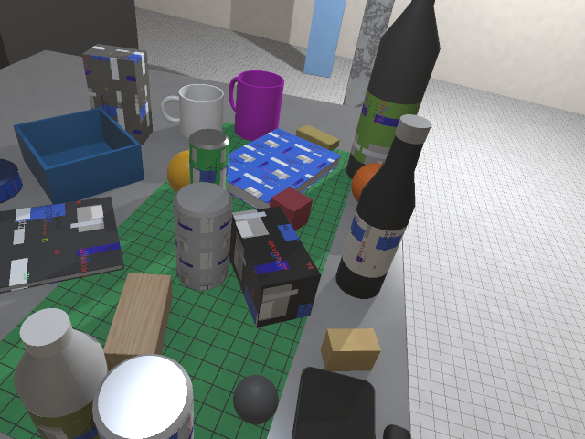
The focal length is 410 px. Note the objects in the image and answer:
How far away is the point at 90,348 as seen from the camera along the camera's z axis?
0.285 meters

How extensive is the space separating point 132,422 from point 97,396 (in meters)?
0.032

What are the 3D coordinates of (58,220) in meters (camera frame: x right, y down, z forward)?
(-0.326, 0.002, 0.542)

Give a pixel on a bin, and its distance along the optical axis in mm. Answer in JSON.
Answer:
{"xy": [79, 144], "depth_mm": 704}

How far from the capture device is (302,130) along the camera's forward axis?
0.838 m

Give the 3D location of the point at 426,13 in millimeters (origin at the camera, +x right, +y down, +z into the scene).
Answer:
(185, -287, 589)

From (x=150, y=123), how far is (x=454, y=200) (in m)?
1.608

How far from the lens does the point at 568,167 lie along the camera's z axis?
2.433m

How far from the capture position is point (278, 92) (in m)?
0.771

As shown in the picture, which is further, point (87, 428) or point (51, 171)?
point (51, 171)

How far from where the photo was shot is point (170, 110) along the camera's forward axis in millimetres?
877

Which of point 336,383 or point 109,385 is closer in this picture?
point 109,385

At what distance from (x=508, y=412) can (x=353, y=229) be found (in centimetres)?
101.0

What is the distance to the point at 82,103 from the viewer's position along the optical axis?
0.846 meters

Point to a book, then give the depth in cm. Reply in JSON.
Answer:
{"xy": [19, 251], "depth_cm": 49.0}

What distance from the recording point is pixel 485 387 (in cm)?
123.5

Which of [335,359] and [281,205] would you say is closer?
[335,359]

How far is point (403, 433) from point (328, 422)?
0.220 ft

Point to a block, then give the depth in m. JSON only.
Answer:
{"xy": [293, 206], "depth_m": 0.589}

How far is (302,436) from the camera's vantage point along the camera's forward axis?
377 millimetres
